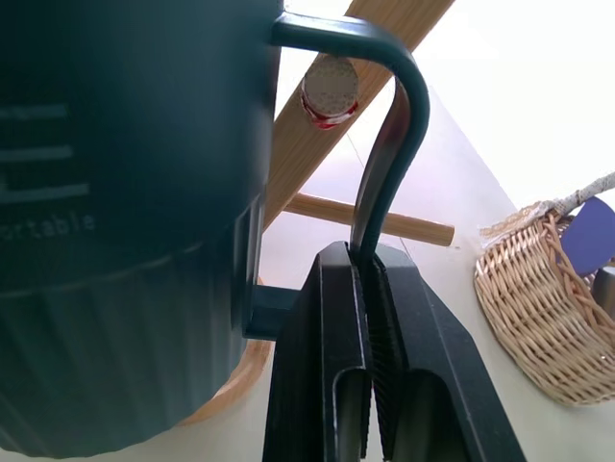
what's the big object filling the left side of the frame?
a mug with a handle
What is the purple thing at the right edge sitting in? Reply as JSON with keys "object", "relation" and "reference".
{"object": "purple thing", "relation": "in", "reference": "wicker basket"}
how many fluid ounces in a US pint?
16 US fluid ounces
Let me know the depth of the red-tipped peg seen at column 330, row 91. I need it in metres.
0.091 m
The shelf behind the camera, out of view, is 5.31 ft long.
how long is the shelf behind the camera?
The shelf is 5.31 ft long.
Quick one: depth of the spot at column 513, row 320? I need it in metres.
0.315 m
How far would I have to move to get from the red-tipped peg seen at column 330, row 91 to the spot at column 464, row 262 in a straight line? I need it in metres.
0.359 m
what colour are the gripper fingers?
The gripper fingers are black.
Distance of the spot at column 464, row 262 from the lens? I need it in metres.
0.403 m
